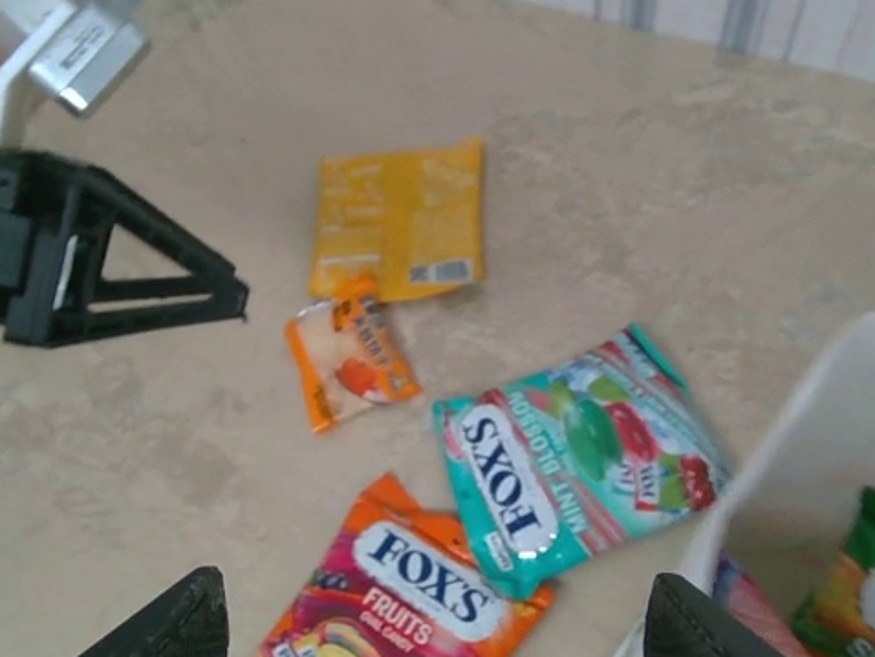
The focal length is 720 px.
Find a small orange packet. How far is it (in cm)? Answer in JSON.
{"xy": [352, 368], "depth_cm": 50.2}
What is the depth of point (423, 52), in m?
0.657
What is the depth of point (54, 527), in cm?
50.7
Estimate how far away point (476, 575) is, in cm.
42.1
